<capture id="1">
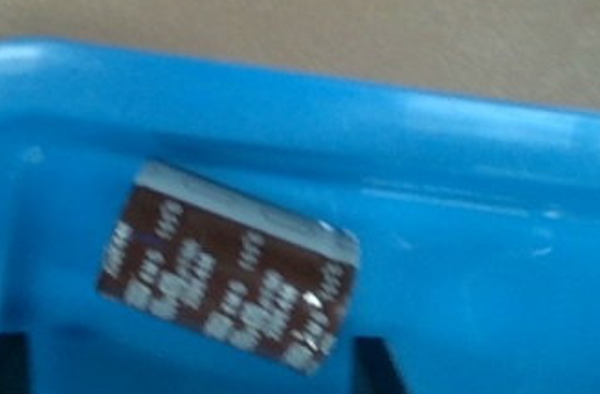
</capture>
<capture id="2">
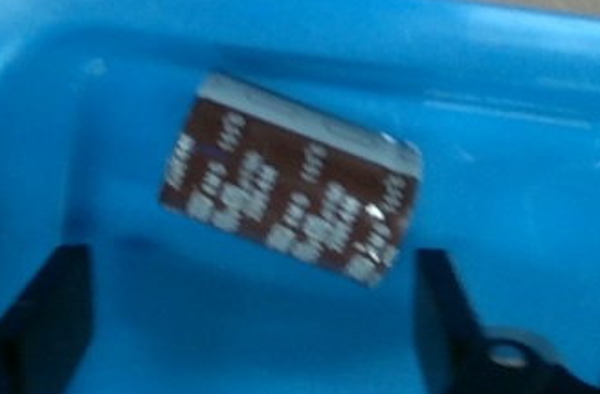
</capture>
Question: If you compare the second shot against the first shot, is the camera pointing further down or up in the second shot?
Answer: down

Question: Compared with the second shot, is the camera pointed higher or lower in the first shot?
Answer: higher

